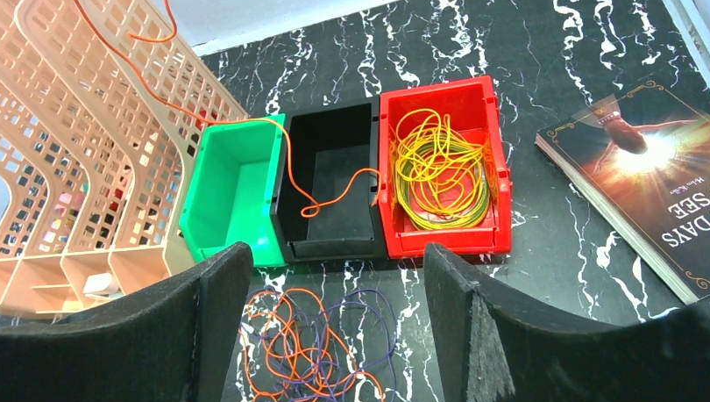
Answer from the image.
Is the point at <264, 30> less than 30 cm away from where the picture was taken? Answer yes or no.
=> no
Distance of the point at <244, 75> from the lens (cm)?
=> about 67 cm
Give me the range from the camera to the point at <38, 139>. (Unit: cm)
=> about 53 cm
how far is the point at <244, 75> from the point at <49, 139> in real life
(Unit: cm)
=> about 31 cm
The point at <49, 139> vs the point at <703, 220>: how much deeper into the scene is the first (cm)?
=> about 21 cm
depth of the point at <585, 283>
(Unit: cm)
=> about 35 cm
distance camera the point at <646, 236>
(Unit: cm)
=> about 34 cm
